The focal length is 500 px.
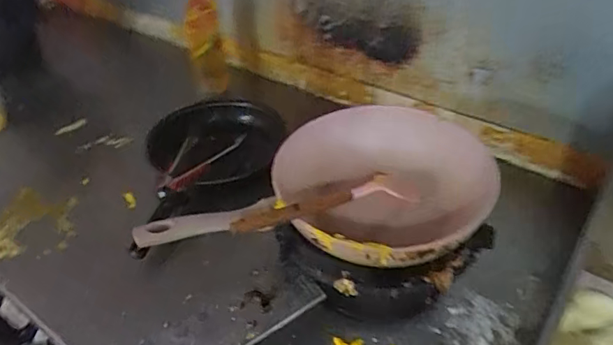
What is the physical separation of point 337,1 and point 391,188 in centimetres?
59.6

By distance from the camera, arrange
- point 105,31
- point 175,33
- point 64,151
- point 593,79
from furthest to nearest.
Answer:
1. point 105,31
2. point 175,33
3. point 64,151
4. point 593,79

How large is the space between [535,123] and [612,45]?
0.705 feet

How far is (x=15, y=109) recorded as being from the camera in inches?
49.90

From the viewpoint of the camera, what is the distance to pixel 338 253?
0.619 m

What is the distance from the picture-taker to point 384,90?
112.2 centimetres

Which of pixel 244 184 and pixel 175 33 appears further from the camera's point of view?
pixel 175 33

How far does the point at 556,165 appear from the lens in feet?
3.213

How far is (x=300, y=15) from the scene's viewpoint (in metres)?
1.165

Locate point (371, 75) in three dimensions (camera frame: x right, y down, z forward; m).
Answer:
(0.143, -0.215, 1.105)

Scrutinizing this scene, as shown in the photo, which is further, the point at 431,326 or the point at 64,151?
the point at 64,151

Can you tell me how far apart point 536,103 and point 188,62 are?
0.889 metres

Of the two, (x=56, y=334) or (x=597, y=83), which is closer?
(x=56, y=334)

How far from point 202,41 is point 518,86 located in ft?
2.518

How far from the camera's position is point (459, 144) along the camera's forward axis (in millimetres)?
726

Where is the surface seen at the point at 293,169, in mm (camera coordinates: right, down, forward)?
(-20, -5, 775)

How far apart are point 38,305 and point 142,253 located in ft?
0.556

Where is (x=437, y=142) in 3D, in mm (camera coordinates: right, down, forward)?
(192, -44, 732)

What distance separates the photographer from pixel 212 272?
862mm

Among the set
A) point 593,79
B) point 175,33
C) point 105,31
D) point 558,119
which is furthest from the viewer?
point 105,31

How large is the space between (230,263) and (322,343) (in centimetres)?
21.9

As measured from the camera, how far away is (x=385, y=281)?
2.097 ft

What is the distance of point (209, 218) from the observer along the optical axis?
0.622 metres
